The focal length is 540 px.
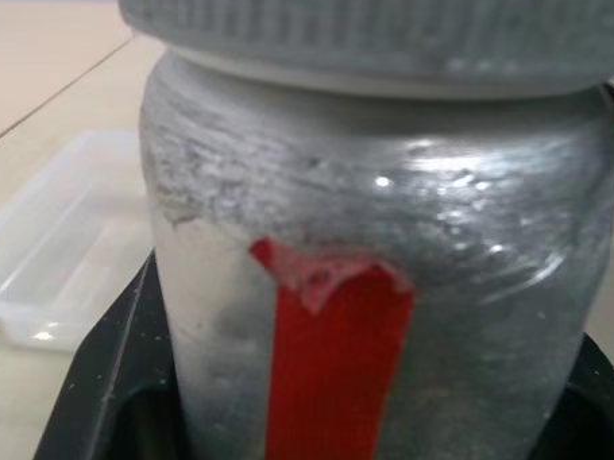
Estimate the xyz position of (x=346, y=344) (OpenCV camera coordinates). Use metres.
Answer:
(0.004, 0.012, 0.059)

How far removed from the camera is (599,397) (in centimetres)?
6.5

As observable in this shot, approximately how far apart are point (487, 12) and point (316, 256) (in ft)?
0.09

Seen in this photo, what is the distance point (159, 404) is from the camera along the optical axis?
60 millimetres

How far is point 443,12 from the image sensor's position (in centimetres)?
4.8

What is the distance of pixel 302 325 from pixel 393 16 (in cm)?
3.2

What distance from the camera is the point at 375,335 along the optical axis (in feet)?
0.19

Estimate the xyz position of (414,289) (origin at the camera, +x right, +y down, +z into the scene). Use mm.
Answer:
(11, 6, 57)

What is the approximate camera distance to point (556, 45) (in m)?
0.05

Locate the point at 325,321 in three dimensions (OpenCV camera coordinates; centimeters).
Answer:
(0.2, 1.0, 5.7)

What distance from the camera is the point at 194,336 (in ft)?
0.19

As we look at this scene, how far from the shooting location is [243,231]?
57 mm

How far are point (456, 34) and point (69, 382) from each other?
5.5cm

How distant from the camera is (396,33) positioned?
48 mm

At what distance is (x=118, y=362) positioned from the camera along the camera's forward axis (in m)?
0.06
